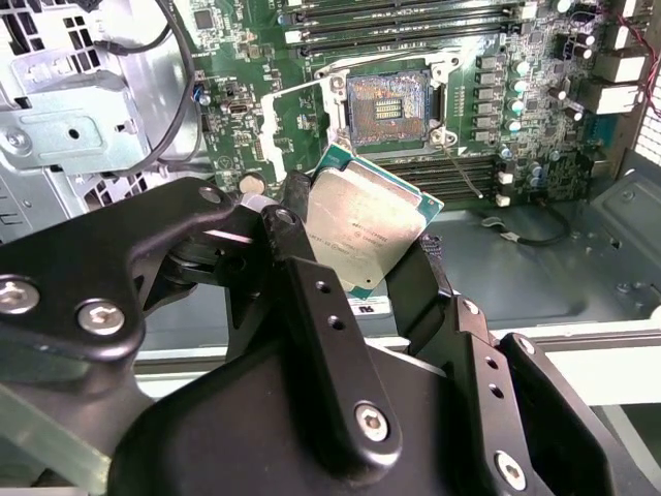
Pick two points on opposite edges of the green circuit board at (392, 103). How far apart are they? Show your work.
Physical span ≈ 27.1 cm
Opposite edges: (210, 103), (576, 103)
Span in the image = 576 − 210 = 366 px
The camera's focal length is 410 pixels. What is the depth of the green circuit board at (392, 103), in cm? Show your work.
Distance = focal length × physical span / span in the image = 410 × 27.1 / 366 = 30.4 cm
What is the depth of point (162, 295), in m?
0.10
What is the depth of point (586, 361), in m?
0.23
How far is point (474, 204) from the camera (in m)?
0.34
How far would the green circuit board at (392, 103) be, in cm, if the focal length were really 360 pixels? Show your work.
Distance = focal length × physical span / span in the image = 360 × 27.1 / 366 = 26.7 cm
